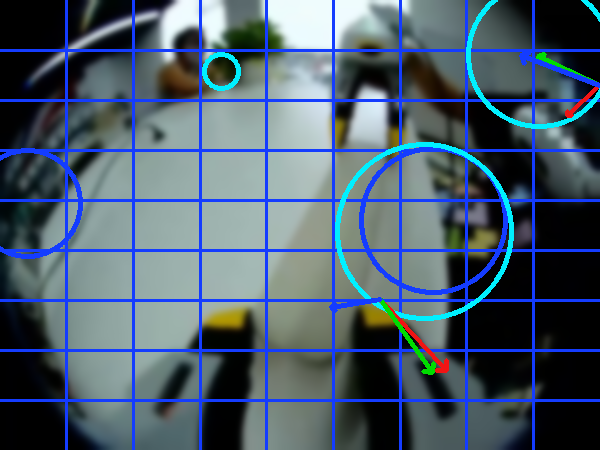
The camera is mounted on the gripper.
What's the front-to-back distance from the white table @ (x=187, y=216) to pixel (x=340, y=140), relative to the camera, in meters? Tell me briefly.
Compared with the white table @ (x=187, y=216), pixel (x=340, y=140) is farther from the lens by 0.033 meters.

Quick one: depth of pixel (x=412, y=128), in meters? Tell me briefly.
The distance from the camera to pixel (x=412, y=128) is 0.344 meters.

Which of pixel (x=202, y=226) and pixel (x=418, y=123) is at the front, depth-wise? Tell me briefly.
Comparing how far pixel (x=202, y=226) and pixel (x=418, y=123) are from the camera, the nearer is pixel (x=202, y=226).

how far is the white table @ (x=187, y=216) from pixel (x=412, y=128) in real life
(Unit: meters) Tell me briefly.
Straight-line distance, pixel (x=412, y=128) to the white table @ (x=187, y=216): 0.441 meters.

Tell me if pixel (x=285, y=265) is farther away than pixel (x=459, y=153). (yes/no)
No.

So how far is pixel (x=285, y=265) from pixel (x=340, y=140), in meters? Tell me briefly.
Measured in 3D, the distance from pixel (x=285, y=265) to pixel (x=340, y=140) is 0.176 meters.

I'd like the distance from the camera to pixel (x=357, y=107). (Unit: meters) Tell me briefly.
The distance between the lens and pixel (x=357, y=107) is 0.421 meters.

